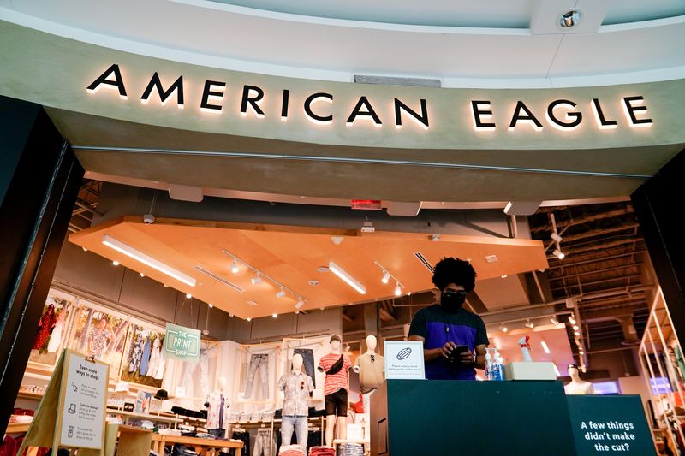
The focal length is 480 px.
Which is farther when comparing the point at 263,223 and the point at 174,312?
the point at 174,312

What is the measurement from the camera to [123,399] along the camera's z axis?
8570mm

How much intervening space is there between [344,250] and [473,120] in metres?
3.90

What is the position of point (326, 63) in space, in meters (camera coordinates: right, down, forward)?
(-0.13, -1.40, 4.05)

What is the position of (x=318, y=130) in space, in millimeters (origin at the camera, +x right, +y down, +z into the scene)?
(-175, -726, 3539)

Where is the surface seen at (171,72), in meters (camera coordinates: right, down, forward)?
(-1.30, -1.18, 3.61)

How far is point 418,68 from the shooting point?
411 centimetres

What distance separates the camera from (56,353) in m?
8.16

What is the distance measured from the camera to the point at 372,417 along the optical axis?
3406 mm

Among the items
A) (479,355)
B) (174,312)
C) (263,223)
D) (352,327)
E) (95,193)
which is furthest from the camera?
(352,327)

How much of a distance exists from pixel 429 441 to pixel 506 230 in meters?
5.43

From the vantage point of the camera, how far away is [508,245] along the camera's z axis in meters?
6.91

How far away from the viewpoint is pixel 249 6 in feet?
12.2

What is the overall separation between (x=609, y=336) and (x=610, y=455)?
17.8 metres

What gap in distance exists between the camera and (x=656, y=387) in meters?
9.32

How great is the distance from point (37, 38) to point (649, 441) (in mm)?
4693

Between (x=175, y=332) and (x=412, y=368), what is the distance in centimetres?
717

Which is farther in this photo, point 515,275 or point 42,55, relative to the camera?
point 515,275

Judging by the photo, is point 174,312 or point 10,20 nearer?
point 10,20

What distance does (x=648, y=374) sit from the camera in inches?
431

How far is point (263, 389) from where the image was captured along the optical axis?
1144 cm

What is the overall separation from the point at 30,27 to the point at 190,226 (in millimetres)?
3361

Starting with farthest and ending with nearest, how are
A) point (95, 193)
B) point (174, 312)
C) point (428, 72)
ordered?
point (174, 312) → point (95, 193) → point (428, 72)
